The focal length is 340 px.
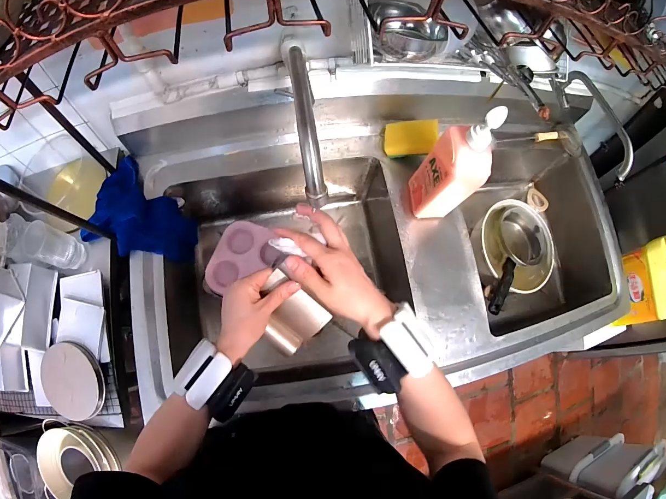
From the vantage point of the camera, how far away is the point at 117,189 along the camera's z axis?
0.555 meters

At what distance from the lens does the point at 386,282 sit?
0.770 m

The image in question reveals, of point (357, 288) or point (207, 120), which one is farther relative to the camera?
point (207, 120)

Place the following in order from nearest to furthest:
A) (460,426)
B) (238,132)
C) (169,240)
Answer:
(460,426) → (169,240) → (238,132)

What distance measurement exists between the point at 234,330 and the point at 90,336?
1.150 ft

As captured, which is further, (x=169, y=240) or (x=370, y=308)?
(x=169, y=240)

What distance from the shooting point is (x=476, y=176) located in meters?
0.469

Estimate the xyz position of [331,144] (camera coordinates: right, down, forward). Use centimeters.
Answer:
(0.0, -21.5, 66.7)

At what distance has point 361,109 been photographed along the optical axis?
2.210 feet

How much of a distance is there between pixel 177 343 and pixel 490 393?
128.0 cm

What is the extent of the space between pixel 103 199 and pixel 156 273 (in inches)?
7.53

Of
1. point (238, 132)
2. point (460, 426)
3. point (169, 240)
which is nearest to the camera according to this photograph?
point (460, 426)

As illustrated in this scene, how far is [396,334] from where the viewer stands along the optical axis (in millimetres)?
346

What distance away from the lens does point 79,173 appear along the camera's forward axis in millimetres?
587

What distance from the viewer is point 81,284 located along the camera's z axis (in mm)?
512

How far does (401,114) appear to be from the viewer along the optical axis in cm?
70.2

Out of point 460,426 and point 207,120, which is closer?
point 460,426

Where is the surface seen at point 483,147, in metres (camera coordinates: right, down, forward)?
(0.213, -0.141, 0.422)

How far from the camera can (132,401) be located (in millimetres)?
567

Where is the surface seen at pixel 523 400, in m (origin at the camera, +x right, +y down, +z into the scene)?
(0.831, 0.632, 1.163)

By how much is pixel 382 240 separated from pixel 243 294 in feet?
1.673

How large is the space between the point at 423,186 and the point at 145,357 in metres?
0.582

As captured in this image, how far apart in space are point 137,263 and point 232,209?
0.326 meters
